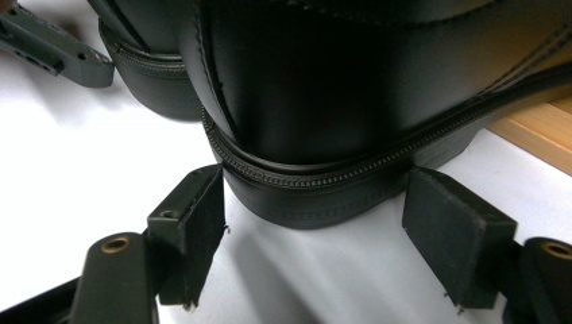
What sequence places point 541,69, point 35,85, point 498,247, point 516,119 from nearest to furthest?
1. point 498,247
2. point 541,69
3. point 516,119
4. point 35,85

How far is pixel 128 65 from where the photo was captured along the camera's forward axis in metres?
0.132

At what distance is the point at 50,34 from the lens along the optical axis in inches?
5.01

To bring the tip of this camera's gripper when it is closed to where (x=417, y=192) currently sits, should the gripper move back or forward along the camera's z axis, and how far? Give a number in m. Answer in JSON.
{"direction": "back", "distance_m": 0.028}

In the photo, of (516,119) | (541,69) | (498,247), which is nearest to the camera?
(498,247)

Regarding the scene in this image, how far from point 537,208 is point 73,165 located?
0.205 metres

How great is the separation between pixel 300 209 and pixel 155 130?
100 mm

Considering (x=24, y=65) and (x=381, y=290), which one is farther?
(x=24, y=65)

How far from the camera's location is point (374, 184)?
0.284ft

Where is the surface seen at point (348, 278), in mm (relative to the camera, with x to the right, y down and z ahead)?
(23, 42, 106)

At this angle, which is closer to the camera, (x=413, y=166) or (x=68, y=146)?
(x=413, y=166)

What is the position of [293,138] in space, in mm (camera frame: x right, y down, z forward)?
(2, -6, 80)

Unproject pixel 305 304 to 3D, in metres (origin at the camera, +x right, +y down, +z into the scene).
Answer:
(0.007, 0.050, 0.103)

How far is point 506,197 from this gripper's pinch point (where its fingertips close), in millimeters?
79

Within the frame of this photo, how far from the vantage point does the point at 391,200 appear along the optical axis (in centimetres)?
11.2

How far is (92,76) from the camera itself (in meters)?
0.140

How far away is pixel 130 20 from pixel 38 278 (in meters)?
0.111

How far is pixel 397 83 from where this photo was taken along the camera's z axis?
0.069 m

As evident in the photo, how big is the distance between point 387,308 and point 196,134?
4.48 inches

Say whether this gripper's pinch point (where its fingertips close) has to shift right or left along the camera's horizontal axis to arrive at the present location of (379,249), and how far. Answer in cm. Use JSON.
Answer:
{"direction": "right", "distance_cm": 2.6}

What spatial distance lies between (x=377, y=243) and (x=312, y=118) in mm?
62

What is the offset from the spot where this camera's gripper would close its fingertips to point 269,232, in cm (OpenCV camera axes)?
(-1.5, 2.2, 0.5)

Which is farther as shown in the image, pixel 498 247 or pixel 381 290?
pixel 381 290

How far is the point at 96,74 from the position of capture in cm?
13.9

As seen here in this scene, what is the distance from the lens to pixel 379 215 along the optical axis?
11.6 centimetres

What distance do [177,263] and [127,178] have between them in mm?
91

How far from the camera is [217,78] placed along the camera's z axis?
0.070m
